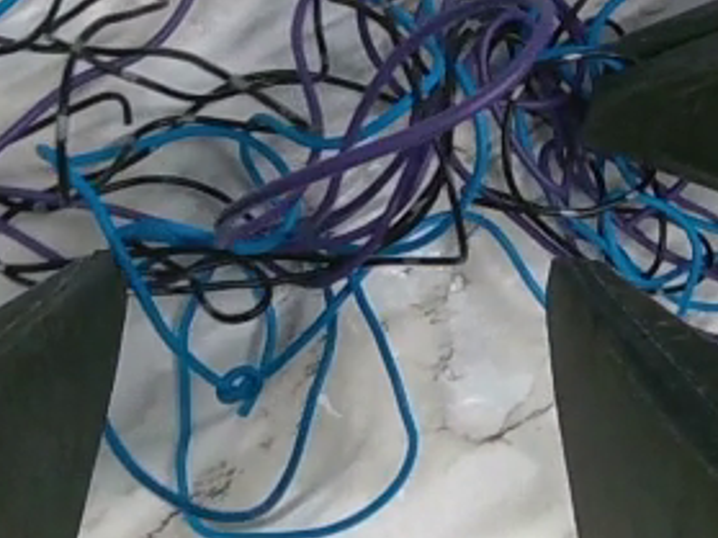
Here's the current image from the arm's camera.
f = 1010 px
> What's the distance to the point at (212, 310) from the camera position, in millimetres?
194
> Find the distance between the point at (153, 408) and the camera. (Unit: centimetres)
19.4
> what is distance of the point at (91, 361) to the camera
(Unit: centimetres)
13.0
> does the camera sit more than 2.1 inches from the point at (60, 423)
yep
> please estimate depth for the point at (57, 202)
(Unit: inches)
7.1
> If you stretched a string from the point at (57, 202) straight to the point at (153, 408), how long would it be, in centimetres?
4.3
